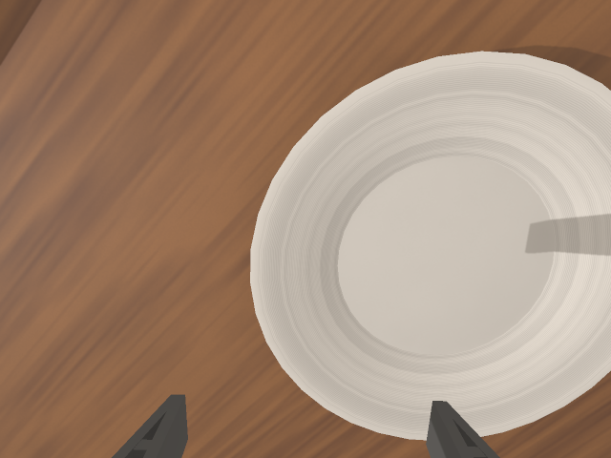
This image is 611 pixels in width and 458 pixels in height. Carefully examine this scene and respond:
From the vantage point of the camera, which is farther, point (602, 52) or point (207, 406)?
point (207, 406)

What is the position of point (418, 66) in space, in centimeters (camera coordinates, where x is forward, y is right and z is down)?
(12.2, 3.7, -5.3)

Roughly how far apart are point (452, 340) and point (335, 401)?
0.194ft

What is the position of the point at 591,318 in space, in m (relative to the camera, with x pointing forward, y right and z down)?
(0.155, 0.119, 0.037)

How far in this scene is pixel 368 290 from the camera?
163 millimetres

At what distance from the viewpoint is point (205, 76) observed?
0.141 meters

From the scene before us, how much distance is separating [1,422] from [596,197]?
0.968 feet

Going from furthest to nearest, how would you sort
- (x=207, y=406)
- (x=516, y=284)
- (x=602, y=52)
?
(x=207, y=406), (x=516, y=284), (x=602, y=52)

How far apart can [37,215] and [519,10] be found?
20.5 centimetres

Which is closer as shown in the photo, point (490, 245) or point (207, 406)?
point (490, 245)

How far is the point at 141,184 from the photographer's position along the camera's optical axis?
154 mm

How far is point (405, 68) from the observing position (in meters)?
0.122

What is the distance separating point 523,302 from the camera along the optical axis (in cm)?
16.3

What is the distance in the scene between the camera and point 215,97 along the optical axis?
0.471ft

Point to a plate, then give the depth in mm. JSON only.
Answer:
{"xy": [444, 246], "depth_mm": 156}

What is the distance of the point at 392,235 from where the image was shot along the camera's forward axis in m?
0.155

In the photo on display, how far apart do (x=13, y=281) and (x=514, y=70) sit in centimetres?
21.9

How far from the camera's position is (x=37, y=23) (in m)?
0.137
